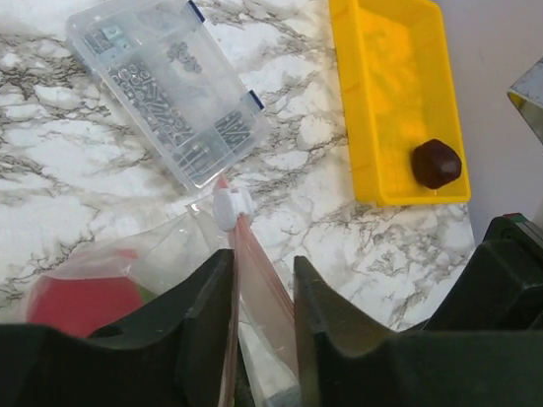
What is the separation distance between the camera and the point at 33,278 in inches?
13.52

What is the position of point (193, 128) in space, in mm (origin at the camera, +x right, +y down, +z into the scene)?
(-88, -85, 443)

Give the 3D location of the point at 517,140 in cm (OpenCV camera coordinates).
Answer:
(47.3, -12.1, 73.2)

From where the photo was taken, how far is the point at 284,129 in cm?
53.9

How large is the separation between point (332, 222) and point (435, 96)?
0.353 m

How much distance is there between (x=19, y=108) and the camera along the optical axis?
36.1 centimetres

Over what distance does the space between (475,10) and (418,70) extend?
0.593 ft

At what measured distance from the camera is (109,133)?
1.323ft

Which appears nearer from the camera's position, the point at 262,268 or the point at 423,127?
the point at 262,268

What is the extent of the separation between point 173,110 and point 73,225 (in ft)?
0.539

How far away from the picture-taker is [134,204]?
0.406m

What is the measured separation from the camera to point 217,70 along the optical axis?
483 mm

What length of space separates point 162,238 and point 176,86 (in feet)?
0.582

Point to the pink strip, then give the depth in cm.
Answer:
[255,261], 14.5 cm

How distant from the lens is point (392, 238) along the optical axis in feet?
2.084

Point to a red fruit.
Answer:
(82, 302)

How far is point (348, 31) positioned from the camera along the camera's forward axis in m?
0.596

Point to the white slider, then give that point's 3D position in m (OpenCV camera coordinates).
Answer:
(230, 205), at (-0.016, 0.001, 0.148)

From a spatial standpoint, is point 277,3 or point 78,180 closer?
point 78,180
